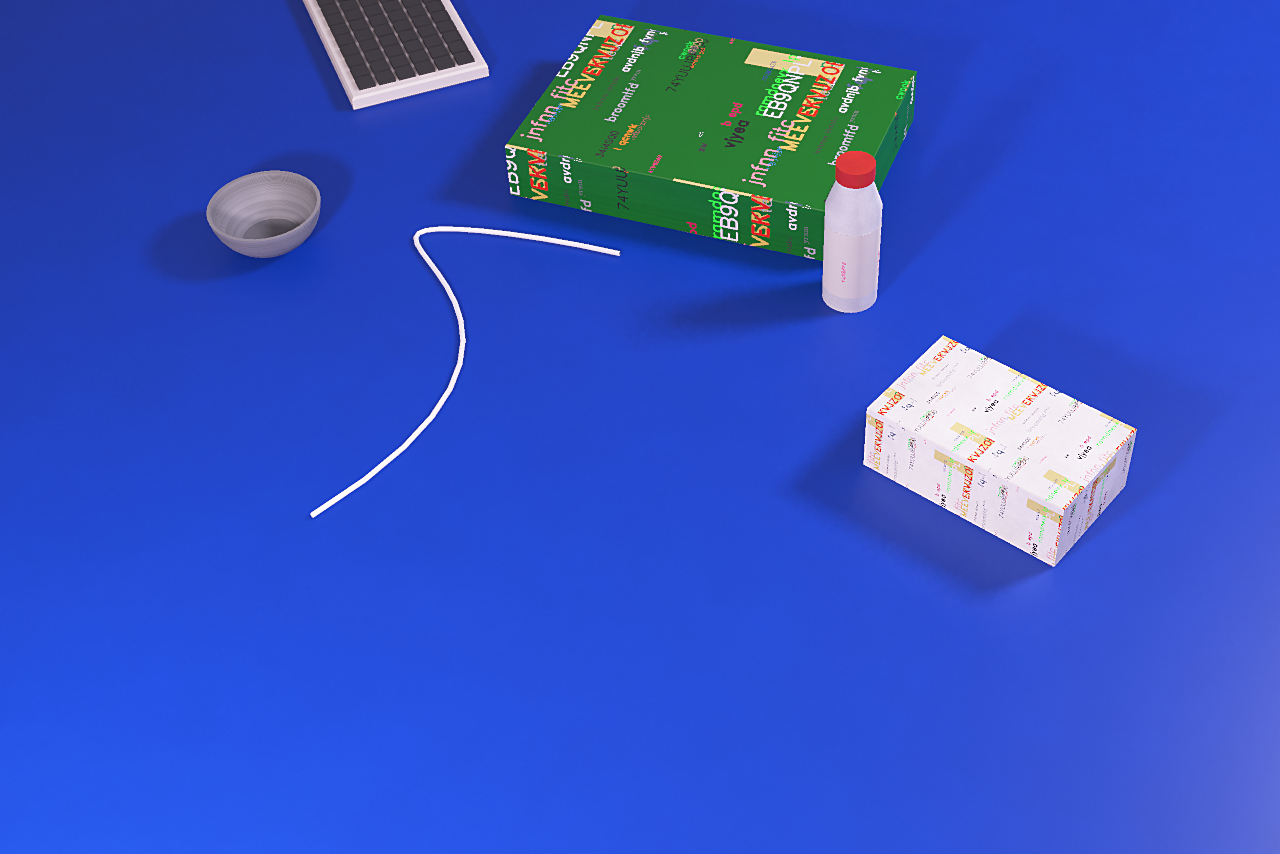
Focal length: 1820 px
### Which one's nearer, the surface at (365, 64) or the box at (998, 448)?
the box at (998, 448)

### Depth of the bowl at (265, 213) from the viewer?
approximately 1.56 m

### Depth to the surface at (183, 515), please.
approximately 1.32 m

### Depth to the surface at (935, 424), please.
approximately 1.27 m

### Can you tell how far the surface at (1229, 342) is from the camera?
approximately 1.40 m

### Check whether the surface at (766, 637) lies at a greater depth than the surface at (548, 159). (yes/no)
no

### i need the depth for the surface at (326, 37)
approximately 1.73 m

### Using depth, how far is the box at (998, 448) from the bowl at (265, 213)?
approximately 0.67 m

